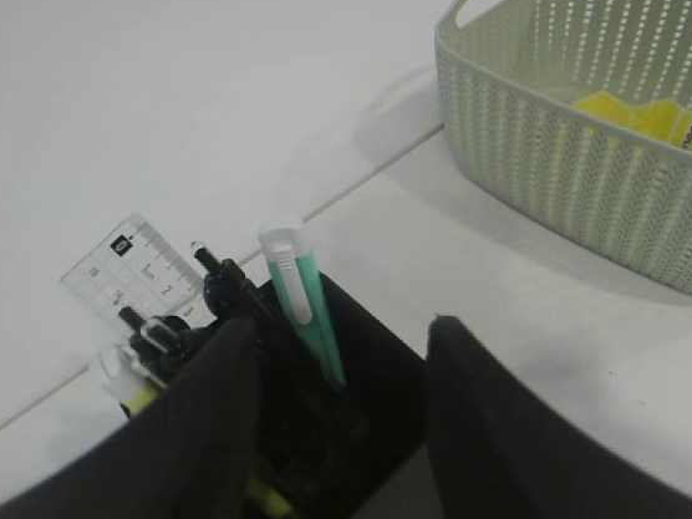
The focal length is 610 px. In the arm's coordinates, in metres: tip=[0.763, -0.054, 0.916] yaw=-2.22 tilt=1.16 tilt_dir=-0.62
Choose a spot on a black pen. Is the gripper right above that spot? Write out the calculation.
Black pen: pixel (220, 281)
Spot straight below the gripper: (354, 485)
Error right in the picture ≈ -0.040 m
Error up in the picture ≈ 0.058 m
Picture right, in the arm's axes = (cos(yaw), sin(yaw)) = (cos(-2.22), sin(-2.22)) = (-0.605, -0.797)
Picture up, in the arm's axes = (-sin(yaw), cos(yaw)) = (0.797, -0.605)
Move = error right * picture right + error up * picture up = -0.040 * (-0.605, -0.797) + 0.058 * (0.797, -0.605) = (0.070, -0.003) m
New position = tip + move = (0.763, -0.054) + (0.070, -0.003) = (0.833, -0.057) m
Length of the move = sqrt(0.070^2 + (-0.003)^2) = 0.070 m
Lined up (within 0.02 m)? 0.070 >= 0.02, so no
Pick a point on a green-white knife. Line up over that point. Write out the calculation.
Green-white knife: pixel (304, 301)
Spot straight below the gripper: (354, 485)
Error right in the picture ≈ -0.016 m
Error up in the picture ≈ 0.059 m
Picture right, in the arm's axes = (cos(yaw), sin(yaw)) = (cos(-2.22), sin(-2.22)) = (-0.605, -0.797)
Picture up, in the arm's axes = (-sin(yaw), cos(yaw)) = (0.797, -0.605)
Move = error right * picture right + error up * picture up = -0.016 * (-0.605, -0.797) + 0.059 * (0.797, -0.605) = (0.057, -0.023) m
New position = tip + move = (0.763, -0.054) + (0.057, -0.023) = (0.820, -0.077) m
Length of the move = sqrt(0.057^2 + (-0.023)^2) = 0.061 m
Lined up already (within 0.02 m)? 0.061 >= 0.02, so no
